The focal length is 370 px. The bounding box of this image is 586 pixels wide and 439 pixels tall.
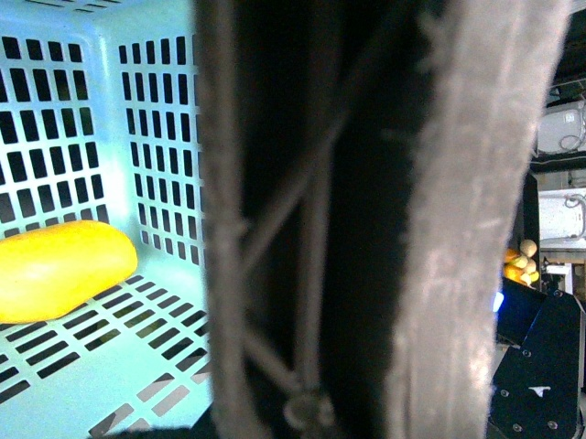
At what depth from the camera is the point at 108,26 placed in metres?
0.264

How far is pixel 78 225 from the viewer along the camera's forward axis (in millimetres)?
276

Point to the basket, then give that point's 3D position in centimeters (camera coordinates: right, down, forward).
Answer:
(157, 137), at (-10.7, -6.9, 28.8)

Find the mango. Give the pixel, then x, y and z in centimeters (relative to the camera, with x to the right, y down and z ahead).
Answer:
(58,269), at (-16.2, 3.1, 25.1)

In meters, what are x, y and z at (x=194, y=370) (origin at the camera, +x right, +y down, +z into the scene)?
(-0.065, 0.097, 0.240)

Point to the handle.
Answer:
[458, 220]

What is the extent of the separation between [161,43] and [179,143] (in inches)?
3.47

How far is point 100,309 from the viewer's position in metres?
0.285

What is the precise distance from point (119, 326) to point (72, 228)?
8.1cm

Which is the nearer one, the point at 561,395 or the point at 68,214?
the point at 561,395

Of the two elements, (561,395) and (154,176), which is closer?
(561,395)

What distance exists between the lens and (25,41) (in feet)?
0.802

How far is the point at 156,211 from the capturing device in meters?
0.322

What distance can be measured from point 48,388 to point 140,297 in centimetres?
9.2

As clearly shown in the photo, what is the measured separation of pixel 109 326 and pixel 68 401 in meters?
0.062

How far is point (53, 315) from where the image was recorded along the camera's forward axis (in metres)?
0.257

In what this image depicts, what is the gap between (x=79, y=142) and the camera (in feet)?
0.952

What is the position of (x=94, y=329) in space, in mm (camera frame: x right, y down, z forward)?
(-146, 78, 268)

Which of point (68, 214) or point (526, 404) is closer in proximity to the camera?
point (526, 404)

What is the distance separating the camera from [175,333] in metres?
0.273
